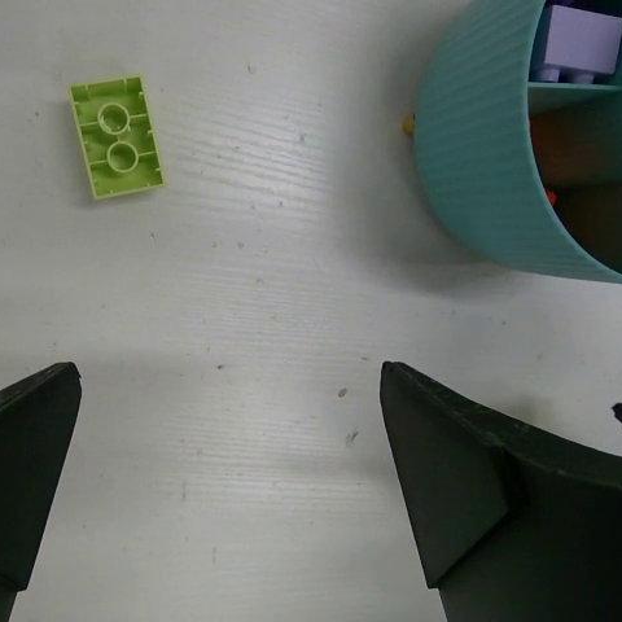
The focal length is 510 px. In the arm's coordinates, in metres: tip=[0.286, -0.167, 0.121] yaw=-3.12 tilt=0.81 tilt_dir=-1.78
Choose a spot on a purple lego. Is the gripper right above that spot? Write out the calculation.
Purple lego: at (577, 42)
Going straight down, the gripper lands at: (183, 329)
Error right in the image ~ 0.130 m
Error up in the image ~ 0.110 m
Image right, in the arm's axes = (cos(yaw), sin(yaw)) = (cos(-3.12), sin(-3.12)) = (-1.000, -0.022)
Image up, in the arm's axes = (-sin(yaw), cos(yaw)) = (0.022, -1.000)
Move = error right * image right + error up * image up = 0.130 * (-1.000, -0.022) + 0.110 * (0.022, -1.000) = (-0.128, -0.113) m
Target = tip + move = (0.286, -0.167) + (-0.128, -0.113) = (0.158, -0.280) m
Distance to move = sqrt((-0.128)**2 + (-0.113)**2) = 0.171 m
Lined up (within 0.02 m)? 0.171 >= 0.02, so no
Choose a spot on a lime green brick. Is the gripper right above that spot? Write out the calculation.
Lime green brick: at (110, 110)
Going straight down, the gripper lands at: (183, 329)
Error right in the image ~ -0.032 m
Error up in the image ~ 0.097 m
Image right, in the arm's axes = (cos(yaw), sin(yaw)) = (cos(-3.12), sin(-3.12)) = (-1.000, -0.022)
Image up, in the arm's axes = (-sin(yaw), cos(yaw)) = (0.022, -1.000)
Move = error right * image right + error up * image up = -0.032 * (-1.000, -0.022) + 0.097 * (0.022, -1.000) = (0.034, -0.096) m
Target = tip + move = (0.286, -0.167) + (0.034, -0.096) = (0.320, -0.263) m
Distance to move = sqrt(0.034**2 + (-0.096)**2) = 0.102 m
Lined up (within 0.02 m)? 0.102 >= 0.02, so no
